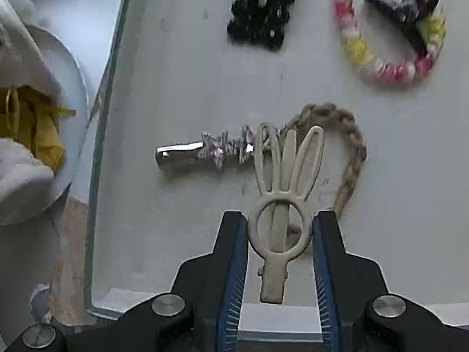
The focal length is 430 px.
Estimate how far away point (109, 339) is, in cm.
6.7
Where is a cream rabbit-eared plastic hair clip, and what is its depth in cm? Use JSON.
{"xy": [285, 190], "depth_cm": 13.1}
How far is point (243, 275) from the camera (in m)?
0.104
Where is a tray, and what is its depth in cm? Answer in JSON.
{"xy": [450, 209], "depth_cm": 20.4}
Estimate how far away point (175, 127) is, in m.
0.193
